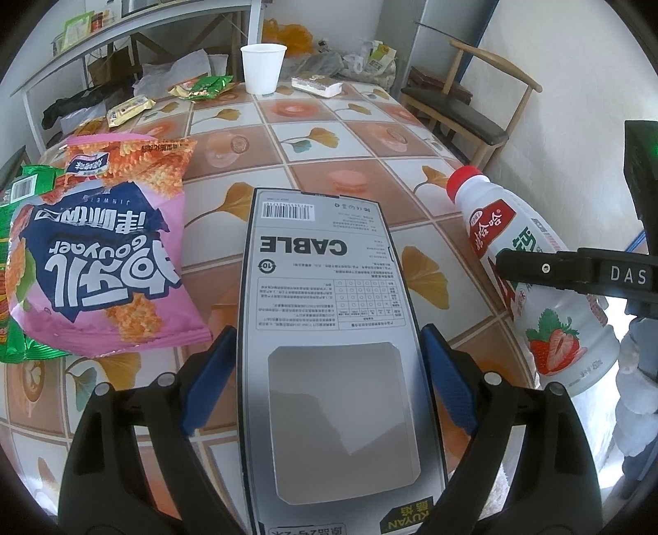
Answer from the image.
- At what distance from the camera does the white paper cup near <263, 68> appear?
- roughly 296 mm
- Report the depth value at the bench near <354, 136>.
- roughly 274 mm
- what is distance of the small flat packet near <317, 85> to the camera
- roughly 342 mm
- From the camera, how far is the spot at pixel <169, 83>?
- roughly 839 mm
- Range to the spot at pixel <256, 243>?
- roughly 118 mm
